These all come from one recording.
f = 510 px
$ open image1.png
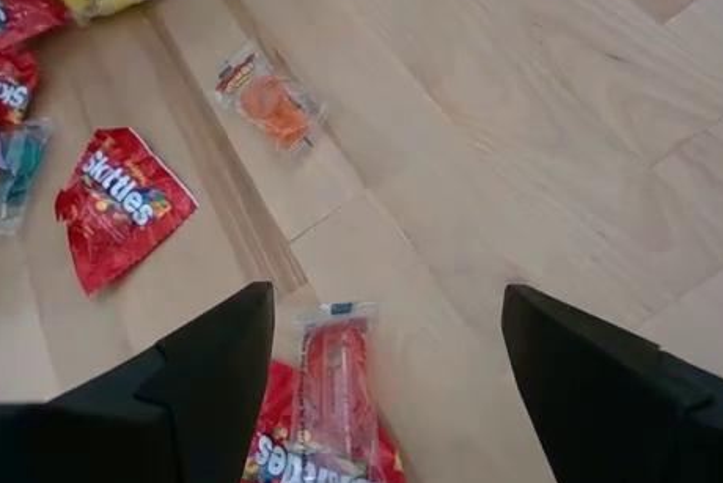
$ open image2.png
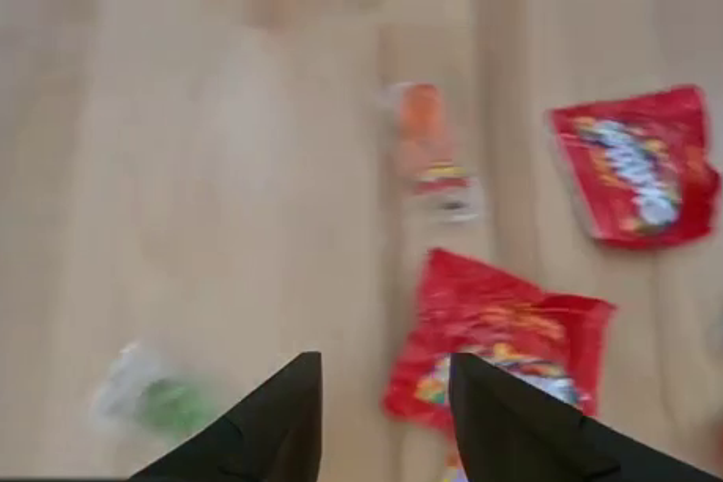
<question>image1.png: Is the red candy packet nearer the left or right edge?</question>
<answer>left</answer>
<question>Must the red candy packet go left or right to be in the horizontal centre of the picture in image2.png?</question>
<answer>left</answer>
